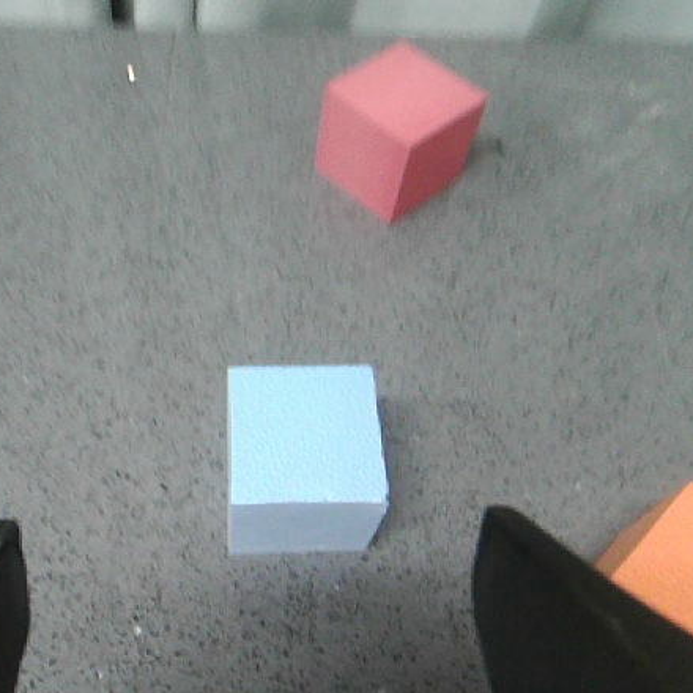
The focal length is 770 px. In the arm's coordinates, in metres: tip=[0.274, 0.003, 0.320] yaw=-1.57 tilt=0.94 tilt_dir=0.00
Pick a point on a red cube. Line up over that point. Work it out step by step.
Red cube: pixel (399, 122)
Spot straight below the gripper: below the picture
Offset right in the picture ≈ 0.071 m
Offset up in the picture ≈ 0.279 m
Picture right, in the arm's axes = (cos(yaw), sin(yaw)) = (cos(-1.57), sin(-1.57)) = (0.001, -1.000)
Picture up, in the arm's axes = (-sin(yaw), cos(yaw)) = (1.000, 0.001)
Move = offset right × picture right + offset up × picture up = 0.071 × (0.001, -1.000) + 0.279 × (1.000, 0.001) = (0.279, -0.071) m
Goal = tip + move = (0.274, 0.003) + (0.279, -0.071) = (0.553, -0.068) m
Distance to move = √(0.279² + (-0.071)²) = 0.288 m
Lined up to begin with (within 0.02 m)? 0.288 ≥ 0.02, so no
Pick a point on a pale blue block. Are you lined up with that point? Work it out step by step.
Pale blue block: pixel (307, 471)
Spot straight below the gripper: below the picture
Offset right in the picture ≈ 0.015 m
Offset up in the picture ≈ 0.087 m
Picture right, in the arm's axes = (cos(yaw), sin(yaw)) = (cos(-1.57), sin(-1.57)) = (0.001, -1.000)
Picture up, in the arm's axes = (-sin(yaw), cos(yaw)) = (1.000, 0.001)
Move = offset right × picture right + offset up × picture up = 0.015 × (0.001, -1.000) + 0.087 × (1.000, 0.001) = (0.087, -0.015) m
Goal = tip + move = (0.274, 0.003) + (0.087, -0.015) = (0.361, -0.012) m
Distance to move = √(0.087² + (-0.015)²) = 0.088 m
Lined up (within 0.02 m)? 0.088 ≥ 0.02, so no
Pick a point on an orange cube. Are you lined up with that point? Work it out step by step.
Orange cube: pixel (685, 559)
Spot straight below the gripper: below the picture
Offset right in the picture ≈ 0.144 m
Offset up in the picture ≈ 0.053 m
Picture right, in the arm's axes = (cos(yaw), sin(yaw)) = (cos(-1.57), sin(-1.57)) = (0.001, -1.000)
Picture up, in the arm's axes = (-sin(yaw), cos(yaw)) = (1.000, 0.001)
Move = offset right × picture right + offset up × picture up = 0.144 × (0.001, -1.000) + 0.053 × (1.000, 0.001) = (0.053, -0.144) m
Goal = tip + move = (0.274, 0.003) + (0.053, -0.144) = (0.327, -0.141) m
Distance to move = √(0.053² + (-0.144)²) = 0.153 m
Lined up (within 0.02 m)? 0.153 ≥ 0.02, so no
